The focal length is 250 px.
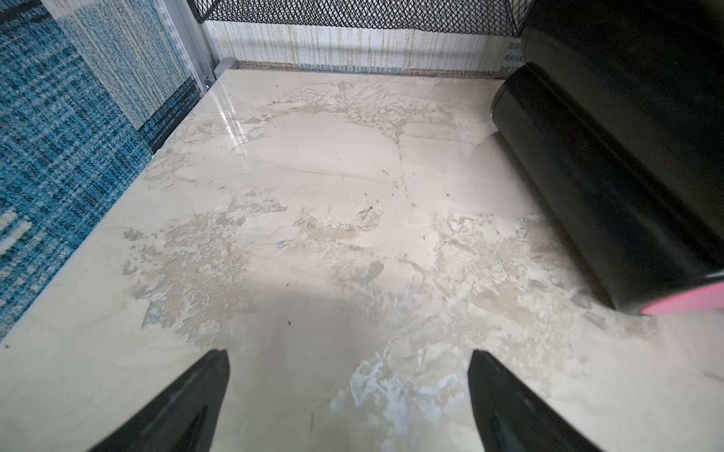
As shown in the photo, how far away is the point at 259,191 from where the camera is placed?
0.238 metres

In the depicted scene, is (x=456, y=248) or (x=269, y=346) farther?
(x=456, y=248)

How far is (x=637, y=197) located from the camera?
149 mm

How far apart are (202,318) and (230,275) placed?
3.2 centimetres

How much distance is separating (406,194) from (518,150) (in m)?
0.110

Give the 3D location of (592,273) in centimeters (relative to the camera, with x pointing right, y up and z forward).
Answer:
(17.3, -3.5, 18.2)

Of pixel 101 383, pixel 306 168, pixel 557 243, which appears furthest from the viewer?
pixel 306 168

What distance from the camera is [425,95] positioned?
0.322 m

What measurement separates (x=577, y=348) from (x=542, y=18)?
22.2 cm

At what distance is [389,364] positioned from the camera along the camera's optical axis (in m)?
0.153

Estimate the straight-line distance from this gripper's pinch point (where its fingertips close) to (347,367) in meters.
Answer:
0.066

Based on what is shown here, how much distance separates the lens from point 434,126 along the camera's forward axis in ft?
0.940

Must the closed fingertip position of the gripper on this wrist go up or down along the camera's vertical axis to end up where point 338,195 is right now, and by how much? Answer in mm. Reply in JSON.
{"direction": "up", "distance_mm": 73}

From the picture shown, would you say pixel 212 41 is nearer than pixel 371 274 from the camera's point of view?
No

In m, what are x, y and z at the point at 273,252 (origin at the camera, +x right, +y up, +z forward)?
(-0.063, -0.023, 0.200)

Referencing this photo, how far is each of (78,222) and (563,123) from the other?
0.429 metres

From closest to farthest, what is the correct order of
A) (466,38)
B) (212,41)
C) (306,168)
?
(306,168) < (466,38) < (212,41)

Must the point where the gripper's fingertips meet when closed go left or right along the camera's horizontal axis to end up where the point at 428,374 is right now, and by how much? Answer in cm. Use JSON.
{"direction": "right", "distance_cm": 4.5}

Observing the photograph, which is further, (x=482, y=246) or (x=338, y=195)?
(x=338, y=195)

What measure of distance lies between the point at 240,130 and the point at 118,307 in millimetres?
197

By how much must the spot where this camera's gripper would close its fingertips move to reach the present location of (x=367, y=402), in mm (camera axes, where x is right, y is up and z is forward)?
(8, -46, 47)

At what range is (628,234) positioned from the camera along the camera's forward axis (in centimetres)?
14.9

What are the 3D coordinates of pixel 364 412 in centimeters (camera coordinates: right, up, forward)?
(0.7, -9.9, 14.0)

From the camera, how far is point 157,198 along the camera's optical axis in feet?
0.785

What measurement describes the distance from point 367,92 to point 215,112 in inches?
7.59

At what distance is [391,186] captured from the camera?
9.31 inches

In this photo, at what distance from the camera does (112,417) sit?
14.2 cm
